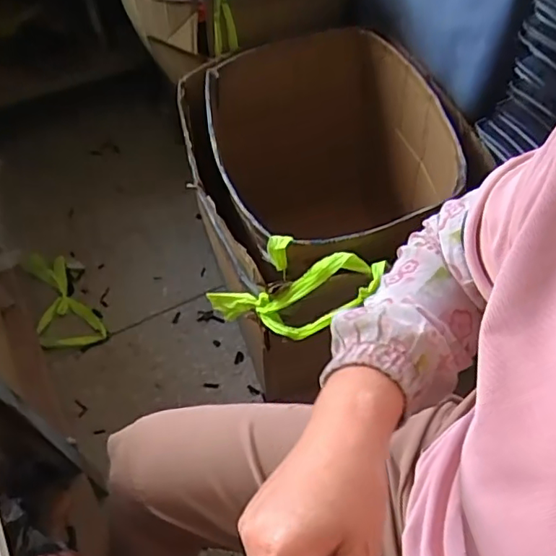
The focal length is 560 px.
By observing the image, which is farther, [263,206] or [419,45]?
[263,206]

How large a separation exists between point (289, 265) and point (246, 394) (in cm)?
48.4

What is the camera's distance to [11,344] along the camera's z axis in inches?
44.58

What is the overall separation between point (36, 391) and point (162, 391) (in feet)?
0.856

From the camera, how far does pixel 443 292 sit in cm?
38.6

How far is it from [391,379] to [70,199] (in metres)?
1.328

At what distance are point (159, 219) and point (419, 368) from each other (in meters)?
1.254

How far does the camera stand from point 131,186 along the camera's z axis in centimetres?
154.9

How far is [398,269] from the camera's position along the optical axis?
0.412m

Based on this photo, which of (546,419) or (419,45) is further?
(419,45)

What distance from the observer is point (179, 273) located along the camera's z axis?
144.0 centimetres

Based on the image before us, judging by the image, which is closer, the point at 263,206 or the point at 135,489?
the point at 135,489

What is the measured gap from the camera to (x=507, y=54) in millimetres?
997

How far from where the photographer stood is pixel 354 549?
0.279 m

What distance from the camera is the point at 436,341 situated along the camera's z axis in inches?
13.83

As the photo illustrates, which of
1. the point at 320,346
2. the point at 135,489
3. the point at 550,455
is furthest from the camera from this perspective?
the point at 320,346

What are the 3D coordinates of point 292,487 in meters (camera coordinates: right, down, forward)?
(0.008, 0.111, 0.296)

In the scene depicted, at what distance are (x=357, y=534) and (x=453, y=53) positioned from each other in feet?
3.288

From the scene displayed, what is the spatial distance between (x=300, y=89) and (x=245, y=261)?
47.2cm

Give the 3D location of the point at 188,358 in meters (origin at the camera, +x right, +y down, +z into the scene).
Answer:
(-0.209, 0.190, 1.328)

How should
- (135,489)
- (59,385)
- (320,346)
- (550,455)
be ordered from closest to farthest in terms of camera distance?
(550,455), (135,489), (320,346), (59,385)

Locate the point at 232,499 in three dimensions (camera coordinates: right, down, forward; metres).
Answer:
(-0.044, 0.217, 0.549)

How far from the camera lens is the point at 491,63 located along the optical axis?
1015 mm
